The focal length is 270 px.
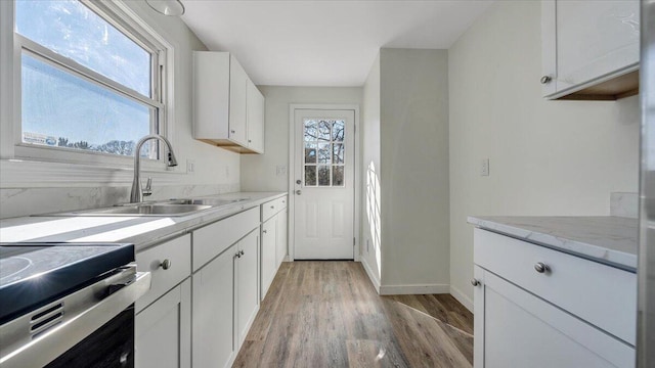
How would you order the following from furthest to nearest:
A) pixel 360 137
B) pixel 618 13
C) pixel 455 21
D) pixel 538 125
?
pixel 360 137 > pixel 455 21 > pixel 538 125 > pixel 618 13

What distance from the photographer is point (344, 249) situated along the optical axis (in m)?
3.55

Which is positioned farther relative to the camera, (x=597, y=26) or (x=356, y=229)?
(x=356, y=229)

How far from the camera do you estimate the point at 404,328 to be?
188cm

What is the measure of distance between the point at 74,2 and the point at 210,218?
126cm

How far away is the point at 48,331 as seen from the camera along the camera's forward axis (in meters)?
0.35

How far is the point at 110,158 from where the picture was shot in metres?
1.45

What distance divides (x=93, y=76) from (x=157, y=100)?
571 millimetres

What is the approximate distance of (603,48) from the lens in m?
0.83

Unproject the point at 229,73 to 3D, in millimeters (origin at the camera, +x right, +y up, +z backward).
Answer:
(-834, 947, -2301)

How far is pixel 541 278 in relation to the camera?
744 mm

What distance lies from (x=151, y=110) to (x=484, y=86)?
7.87 ft

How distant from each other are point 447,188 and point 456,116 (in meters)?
0.65

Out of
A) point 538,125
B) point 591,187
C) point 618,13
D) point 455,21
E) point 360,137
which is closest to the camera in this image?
point 618,13

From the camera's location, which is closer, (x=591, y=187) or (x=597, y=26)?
(x=597, y=26)

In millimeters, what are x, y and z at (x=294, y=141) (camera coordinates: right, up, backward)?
(-440, 562, -3566)

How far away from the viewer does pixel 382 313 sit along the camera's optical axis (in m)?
2.10

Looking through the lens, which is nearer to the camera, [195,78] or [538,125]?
[538,125]

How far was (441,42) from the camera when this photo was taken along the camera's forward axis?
243 cm

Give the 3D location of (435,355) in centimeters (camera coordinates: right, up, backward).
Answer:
(64, -101, -159)

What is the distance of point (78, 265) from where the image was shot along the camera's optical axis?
1.33 ft

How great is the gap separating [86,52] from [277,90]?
2371 millimetres

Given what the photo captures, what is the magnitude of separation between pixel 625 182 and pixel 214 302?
175 cm
